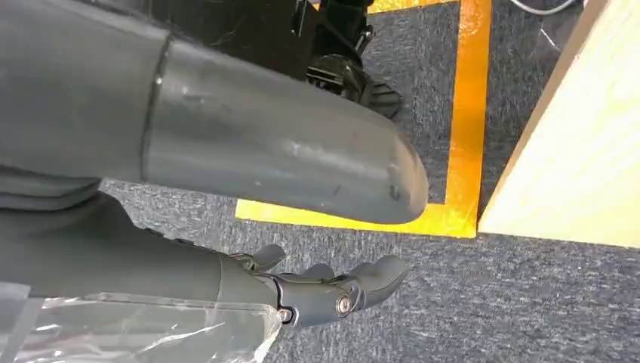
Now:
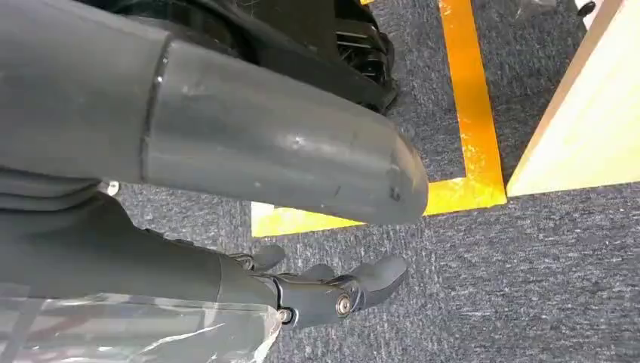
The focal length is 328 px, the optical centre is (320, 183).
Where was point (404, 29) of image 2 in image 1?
[419, 44]
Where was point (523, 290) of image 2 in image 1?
[470, 322]
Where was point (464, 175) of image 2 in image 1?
[443, 202]
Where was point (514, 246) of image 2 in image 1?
[472, 279]
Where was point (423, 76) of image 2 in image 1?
[427, 97]
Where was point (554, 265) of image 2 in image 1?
[504, 305]
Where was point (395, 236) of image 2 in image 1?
[365, 245]
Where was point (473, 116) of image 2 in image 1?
[465, 146]
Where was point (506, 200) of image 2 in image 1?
[475, 235]
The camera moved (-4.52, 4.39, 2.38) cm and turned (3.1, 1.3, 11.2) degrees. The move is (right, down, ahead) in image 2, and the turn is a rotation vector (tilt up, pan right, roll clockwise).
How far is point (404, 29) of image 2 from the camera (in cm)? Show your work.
Match in image 1: (419, 44)
Lens distortion: small
With the camera's turn undone = (419, 44) rotated by (-3.1, -1.3, -11.2) degrees = (383, 50)
Disparity in x = 383 - 404 = -21 px
Pixels from centre = 383 - 320 = 63 px
Depth = (focal length · move right - pixels from centre · move ahead) / disparity = (328 · (-4.52) - 63 · 2.38) / (-21) = (-1482.56 - 149.94) / (-21) = -1632.5 / (-21) = 77.7 cm
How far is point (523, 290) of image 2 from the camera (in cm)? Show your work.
Match in image 1: (470, 322)
Lens distortion: small
With the camera's turn undone = (470, 322) rotated by (-3.1, -1.3, -11.2) degrees = (490, 310)
Disparity in x = 490 - 523 = -33 px
Pixels from centre = 490 - 320 = 170 px
Depth = (focal length · move right - pixels from centre · move ahead) / disparity = (328 · (-4.52) - 170 · 2.38) / (-33) = (-1482.56 - 404.6) / (-33) = -1887.16 / (-33) = 57.2 cm
